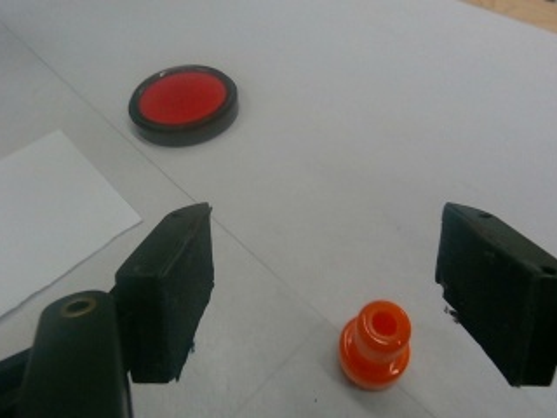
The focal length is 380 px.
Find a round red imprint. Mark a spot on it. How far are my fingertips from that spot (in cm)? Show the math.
Where the fingertips would meet: at (321, 237), depth ≈ 11.2 cm
Round red imprint: at (183, 98), depth ≈ 24.0 cm
Ahead = object depth - fingertip depth = 24.0 - 11.2 = 12.8 cm
Right of the fingertips ≈ -7.7 cm
Down from the fingertips ≈ -7.9 cm
Straight-line distance = sqrt(ahead^2 + right^2 + down^2) = sqrt(12.8^2 + (-7.7)^2 + (-7.9)^2) = 16.9 cm
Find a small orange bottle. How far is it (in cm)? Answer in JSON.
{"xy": [375, 335], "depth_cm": 12.0}
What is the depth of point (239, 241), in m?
0.187
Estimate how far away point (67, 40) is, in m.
0.313
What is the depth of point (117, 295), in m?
0.070
